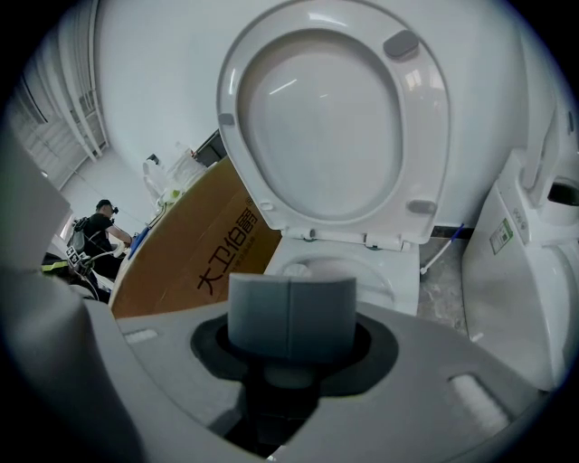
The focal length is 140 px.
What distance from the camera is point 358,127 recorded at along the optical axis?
0.460 feet

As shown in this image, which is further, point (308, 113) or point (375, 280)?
point (375, 280)

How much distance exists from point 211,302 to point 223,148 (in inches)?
21.95

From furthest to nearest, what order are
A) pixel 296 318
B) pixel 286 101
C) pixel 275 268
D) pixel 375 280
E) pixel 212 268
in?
pixel 212 268
pixel 275 268
pixel 375 280
pixel 286 101
pixel 296 318

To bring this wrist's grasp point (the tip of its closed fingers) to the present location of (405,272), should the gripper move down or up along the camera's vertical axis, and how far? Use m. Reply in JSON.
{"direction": "down", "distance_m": 0.037}

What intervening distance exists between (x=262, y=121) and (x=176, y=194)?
51.2 cm

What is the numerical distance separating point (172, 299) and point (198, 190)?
34.2cm

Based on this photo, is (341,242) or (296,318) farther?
(341,242)

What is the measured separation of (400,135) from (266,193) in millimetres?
253

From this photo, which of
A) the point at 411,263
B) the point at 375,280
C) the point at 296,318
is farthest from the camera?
the point at 375,280

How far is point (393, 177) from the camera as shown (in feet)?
0.52

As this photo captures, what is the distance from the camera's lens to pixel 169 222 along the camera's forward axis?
0.986ft

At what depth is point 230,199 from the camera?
0.46 metres

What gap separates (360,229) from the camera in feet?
0.85

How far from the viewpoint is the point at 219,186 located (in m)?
0.42

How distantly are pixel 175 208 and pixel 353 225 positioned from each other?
45.1cm

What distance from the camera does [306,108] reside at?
0.495ft

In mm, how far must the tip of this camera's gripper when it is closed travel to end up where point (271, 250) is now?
556

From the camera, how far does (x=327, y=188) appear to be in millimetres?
234

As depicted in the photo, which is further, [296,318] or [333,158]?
[333,158]

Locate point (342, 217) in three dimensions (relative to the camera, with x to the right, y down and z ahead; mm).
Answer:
(99, -19, 256)

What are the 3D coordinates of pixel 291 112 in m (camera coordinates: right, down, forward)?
(0.000, -0.166, 0.163)

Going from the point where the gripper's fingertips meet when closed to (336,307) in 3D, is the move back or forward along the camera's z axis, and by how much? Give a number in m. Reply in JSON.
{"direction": "back", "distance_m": 0.039}

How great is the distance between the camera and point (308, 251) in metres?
0.35

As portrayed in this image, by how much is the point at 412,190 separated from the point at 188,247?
526 millimetres

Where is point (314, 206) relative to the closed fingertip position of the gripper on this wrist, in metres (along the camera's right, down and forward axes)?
(0.054, -0.096, 0.171)

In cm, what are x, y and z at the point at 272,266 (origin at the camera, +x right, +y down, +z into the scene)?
(-5.2, 10.9, 37.1)
